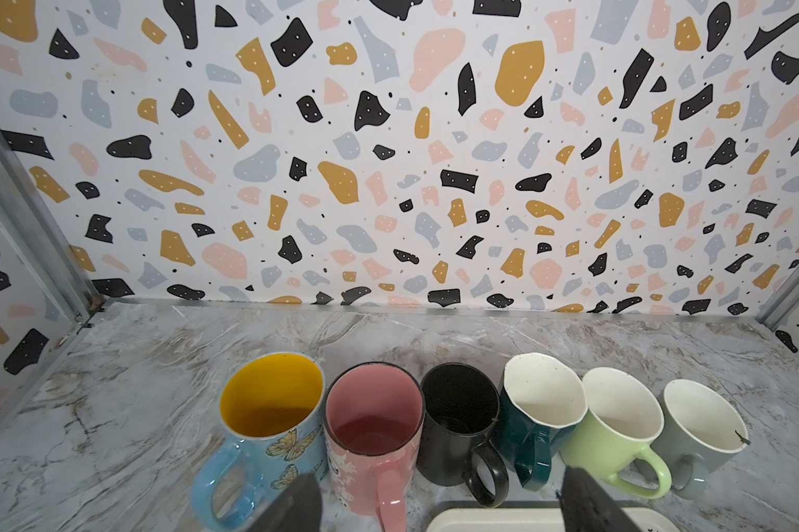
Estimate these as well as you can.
### Counting the green mug near (613, 436) and the pink mug near (374, 404), how many lie further left in the image than the pink mug near (374, 404): none or one?
none

### If a divider is placed between the blue butterfly mug near (271, 395) and the grey mug near (693, 445), on which side of it in the image does the blue butterfly mug near (271, 395) end up, left or right?
left

### Which of the pink mug near (374, 404) or the green mug near (613, 436) does not have the other one to its left, from the camera's view?
the pink mug

